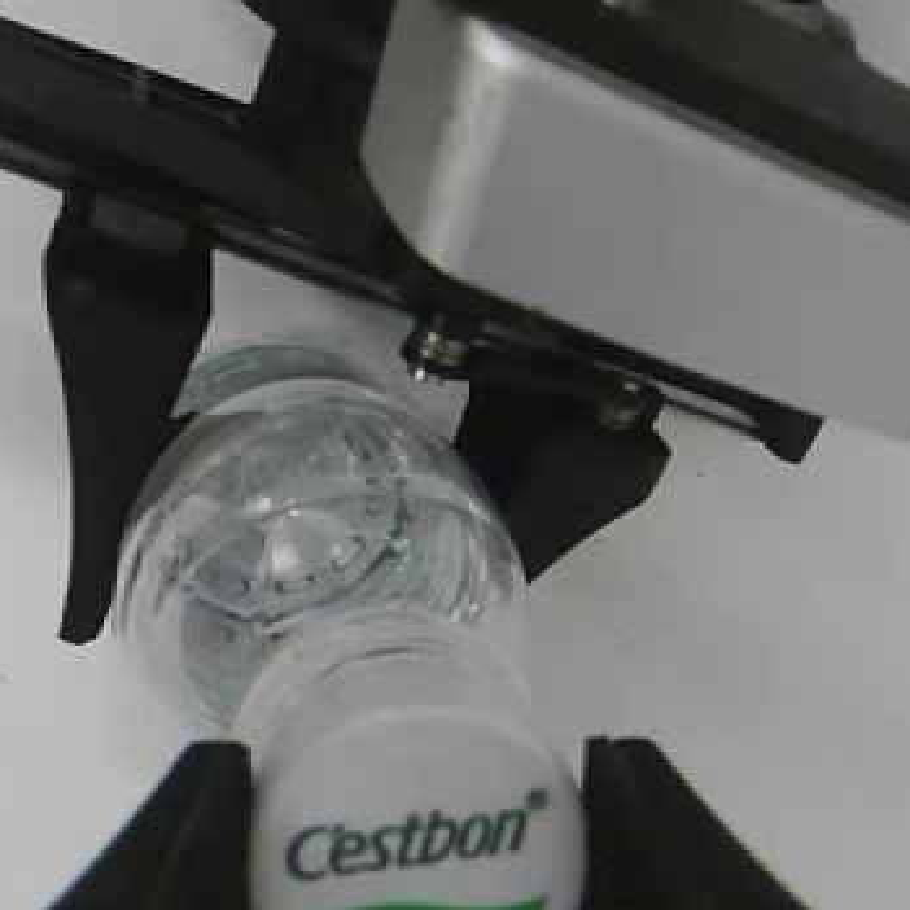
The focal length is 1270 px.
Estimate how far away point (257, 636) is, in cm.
16.7
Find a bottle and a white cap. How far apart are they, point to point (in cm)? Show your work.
Bottle: at (320, 589), depth ≈ 16.7 cm
White cap: at (418, 815), depth ≈ 10.9 cm
Difference across the image ≈ 2.3 cm
Depth difference = 16.7 − 10.9 = 5.8 cm
Distance = √(difference across the image² + depth difference²) = √(2.3² + 5.8²) = 6.2 cm
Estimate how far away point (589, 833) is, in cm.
11.2
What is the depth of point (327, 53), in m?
0.163
